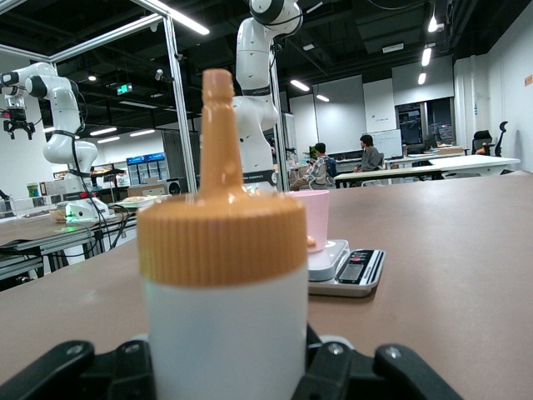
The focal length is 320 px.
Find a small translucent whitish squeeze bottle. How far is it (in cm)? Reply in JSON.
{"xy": [222, 253], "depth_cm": 8.1}
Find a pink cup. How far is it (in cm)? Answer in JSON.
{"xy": [315, 200], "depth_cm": 43.8}
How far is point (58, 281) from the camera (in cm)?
58.8
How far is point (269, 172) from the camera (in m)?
1.069
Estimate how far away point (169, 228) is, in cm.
8.3
